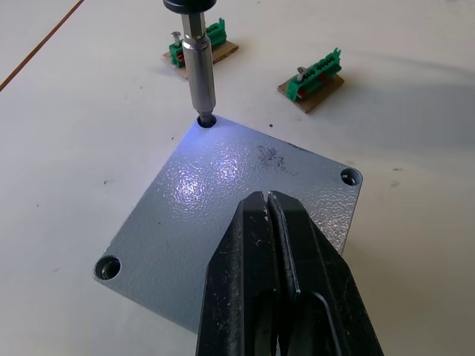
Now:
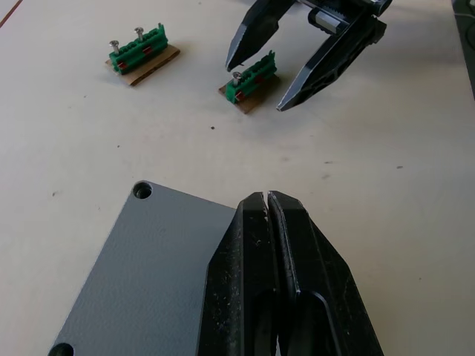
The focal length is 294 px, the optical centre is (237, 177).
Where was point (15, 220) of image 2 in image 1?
[65, 205]
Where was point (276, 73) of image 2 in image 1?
[339, 72]
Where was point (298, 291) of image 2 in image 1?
on the gripper
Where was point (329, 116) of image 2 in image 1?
[398, 120]
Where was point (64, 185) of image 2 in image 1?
[116, 173]
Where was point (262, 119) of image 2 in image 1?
[323, 120]
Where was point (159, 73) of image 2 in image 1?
[216, 68]
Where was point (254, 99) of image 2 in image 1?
[316, 98]
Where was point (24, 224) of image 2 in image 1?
[74, 209]
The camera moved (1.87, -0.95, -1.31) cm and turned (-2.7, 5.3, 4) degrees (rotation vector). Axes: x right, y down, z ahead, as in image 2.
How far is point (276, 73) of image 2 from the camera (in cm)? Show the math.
Same point in image 1: (339, 72)
Lens distortion: small
With the camera's turn undone = (339, 72) rotated by (2.7, -5.3, -4) degrees = (303, 53)
Disparity in x = 303 − 276 = 27 px
Pixels from centre = 303 − 237 = 66 px
Depth = (focal length × move right − pixels from centre × move ahead) / disparity = (294 × 1.87 − 66 × (-1.31)) / 27 = (549.78 − (-86.46)) / 27 = 636.24 / 27 = 23.6 cm
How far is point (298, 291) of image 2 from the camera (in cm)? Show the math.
Same point in image 1: it moves with the camera, so can't triangulate
Estimated depth ≈ 5.8 cm
